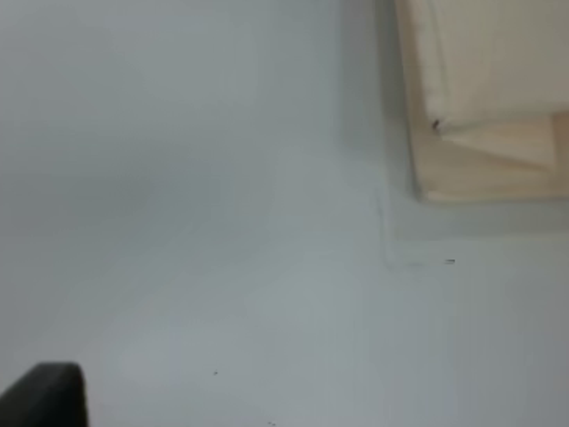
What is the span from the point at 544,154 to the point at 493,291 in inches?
2.72

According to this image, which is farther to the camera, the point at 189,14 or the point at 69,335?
the point at 189,14

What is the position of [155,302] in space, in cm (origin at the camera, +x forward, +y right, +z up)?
(39.2, -5.3, -3.7)

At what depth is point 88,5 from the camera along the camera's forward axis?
0.473m

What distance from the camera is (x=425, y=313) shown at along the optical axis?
38.9 centimetres

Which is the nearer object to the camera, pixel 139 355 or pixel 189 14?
pixel 139 355

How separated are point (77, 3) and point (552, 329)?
0.900ft

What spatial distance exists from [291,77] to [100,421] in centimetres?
18.2

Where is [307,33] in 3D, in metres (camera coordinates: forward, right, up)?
(0.464, 0.011, 0.088)

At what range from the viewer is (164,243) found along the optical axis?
0.406m

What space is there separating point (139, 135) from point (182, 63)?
0.045 metres

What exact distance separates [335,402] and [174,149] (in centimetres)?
13.8

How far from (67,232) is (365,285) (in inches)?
5.07

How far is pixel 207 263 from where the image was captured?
401mm

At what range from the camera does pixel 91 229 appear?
41.0 centimetres

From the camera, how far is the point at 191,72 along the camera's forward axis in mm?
452

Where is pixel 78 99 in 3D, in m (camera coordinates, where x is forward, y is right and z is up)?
(0.444, -0.095, 0.053)

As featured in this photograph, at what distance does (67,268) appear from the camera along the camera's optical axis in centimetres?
40.0

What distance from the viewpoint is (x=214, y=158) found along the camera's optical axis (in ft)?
1.402

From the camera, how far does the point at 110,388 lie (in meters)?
0.374
